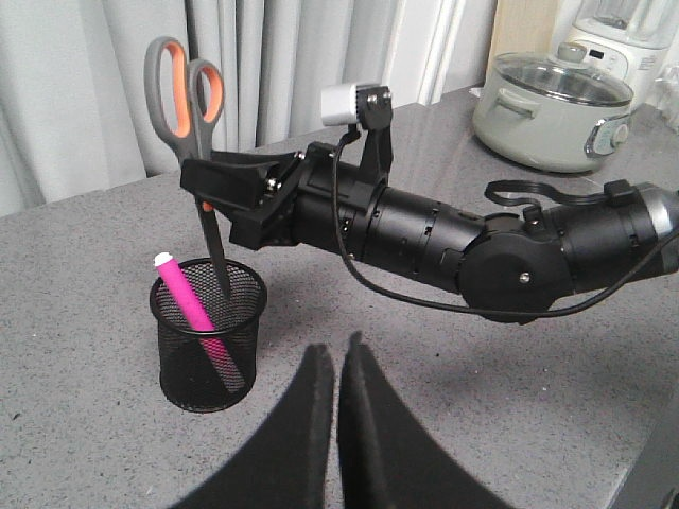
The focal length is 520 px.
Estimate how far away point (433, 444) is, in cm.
7.7
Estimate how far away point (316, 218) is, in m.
0.327
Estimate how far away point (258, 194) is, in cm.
33.1
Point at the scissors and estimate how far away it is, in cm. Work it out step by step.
Pixel: (189, 140)
Endpoints: (184, 50), (184, 159)
Size in the image = 159 - 50 = 109 px
Real size: about 6.5 cm
Distance from the camera = focal length * real size / size in the image = 520 * 6.5 / 109 = 31.0 cm
